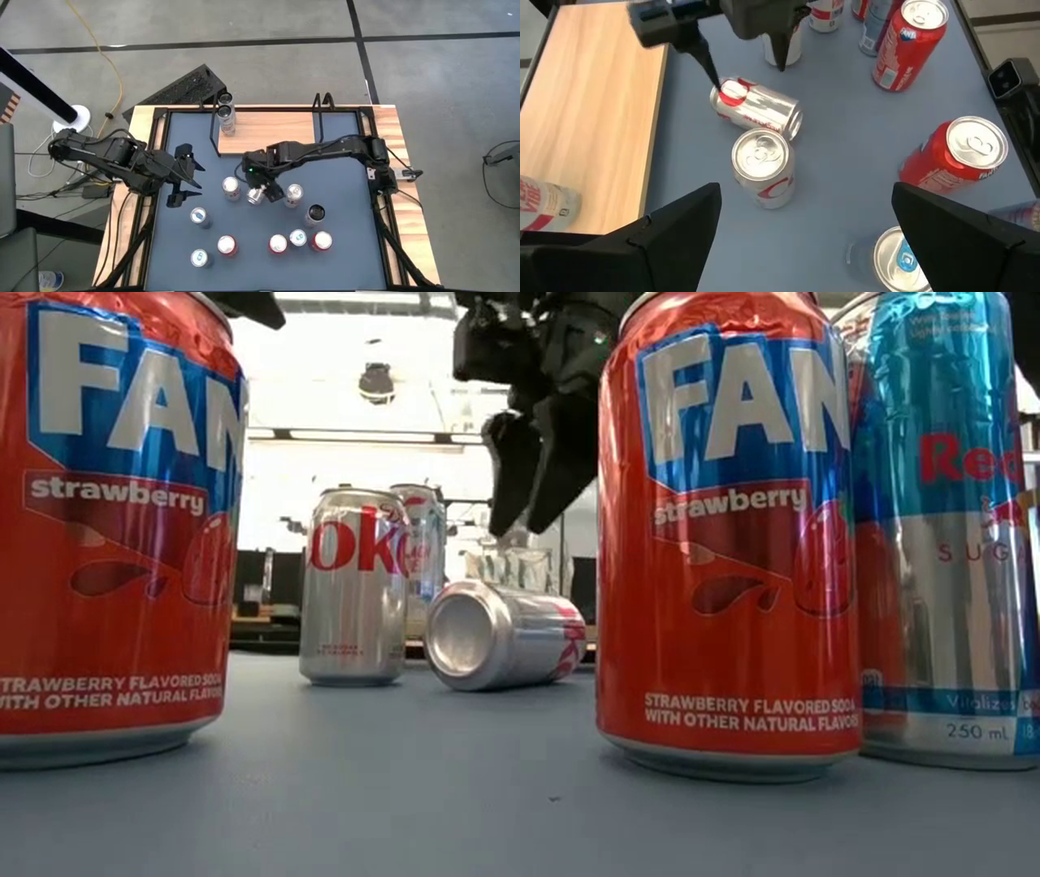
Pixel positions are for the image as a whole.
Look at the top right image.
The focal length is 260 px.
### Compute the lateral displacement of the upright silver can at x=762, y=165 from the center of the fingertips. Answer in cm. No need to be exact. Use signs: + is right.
-3

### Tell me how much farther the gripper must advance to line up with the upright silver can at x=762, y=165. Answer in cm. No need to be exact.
13

